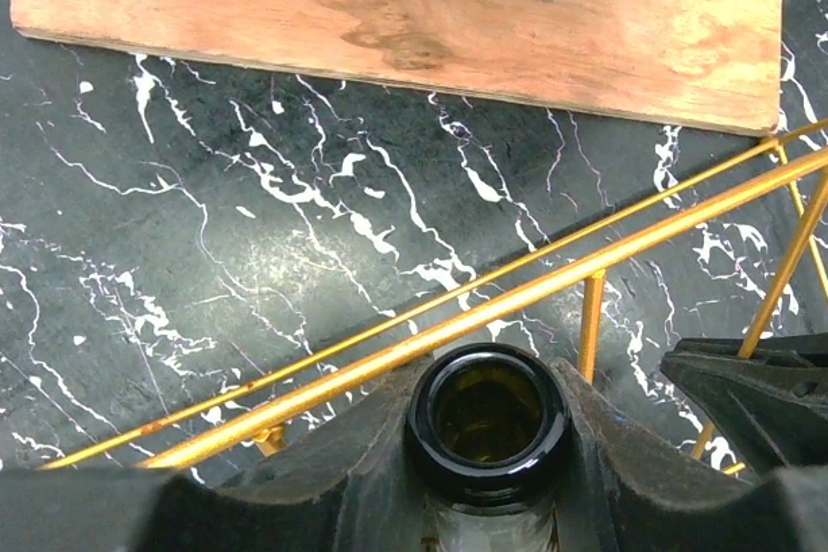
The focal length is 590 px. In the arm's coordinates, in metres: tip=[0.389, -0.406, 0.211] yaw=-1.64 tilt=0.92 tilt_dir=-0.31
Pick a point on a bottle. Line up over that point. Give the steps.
Bottle: at (488, 427)
Spot straight below the gripper: (487, 368)
Offset right in the picture ≈ -0.004 m
Offset up in the picture ≈ -0.011 m
Picture right, in the arm's axes = (cos(yaw), sin(yaw)) = (cos(-1.64), sin(-1.64)) = (-0.069, -0.998)
Picture up, in the arm's axes = (-sin(yaw), cos(yaw)) = (0.998, -0.069)
Move = offset right × picture right + offset up × picture up = -0.004 × (-0.069, -0.998) + (-0.011) × (0.998, -0.069) = (-0.011, 0.005) m
New position = tip + move = (0.389, -0.406) + (-0.011, 0.005) = (0.378, -0.401) m
Length of the move = √((-0.011)² + 0.005²) = 0.012 m
Lined up before the move (within 0.02 m)? 0.012 < 0.02, so yes
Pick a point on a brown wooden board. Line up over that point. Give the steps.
Brown wooden board: at (652, 42)
Spot straight below the gripper: (487, 368)
Offset right in the picture ≈ 0.161 m
Offset up in the picture ≈ 0.182 m
Picture right, in the arm's axes = (cos(yaw), sin(yaw)) = (cos(-1.64), sin(-1.64)) = (-0.069, -0.998)
Picture up, in the arm's axes = (-sin(yaw), cos(yaw)) = (0.998, -0.069)
Move = offset right × picture right + offset up × picture up = 0.161 × (-0.069, -0.998) + 0.182 × (0.998, -0.069) = (0.171, -0.173) m
New position = tip + move = (0.389, -0.406) + (0.171, -0.173) = (0.560, -0.579) m
Length of the move = √(0.171² + (-0.173)²) = 0.243 m
Lined up before the move (within 0.02 m)? 0.243 ≥ 0.02, so no
